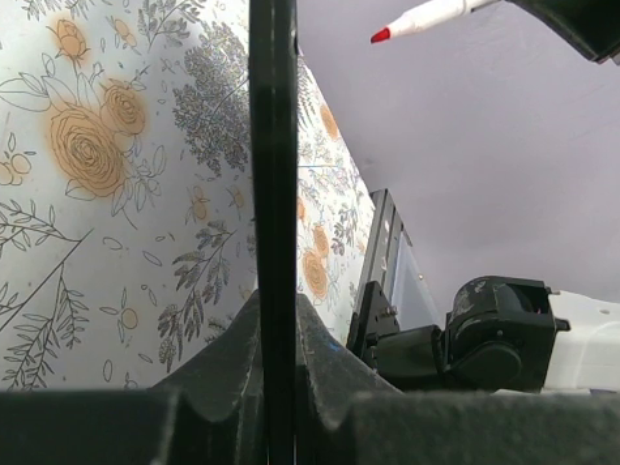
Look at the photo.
| the spot at pixel (478, 106) depth from viewpoint (cm) | 59.7 |
| camera-to-spot at pixel (397, 341) distance (cm) | 43.0 |
| distance from the spot at pixel (397, 341) to the spot at pixel (513, 358) (cm) | 9.8 |
| the spot at pixel (282, 166) vs the spot at pixel (51, 273) nearer camera | spot at pixel (282, 166) |
| distance from the spot at pixel (599, 152) to the spot at pixel (282, 166) (cm) | 63.8 |
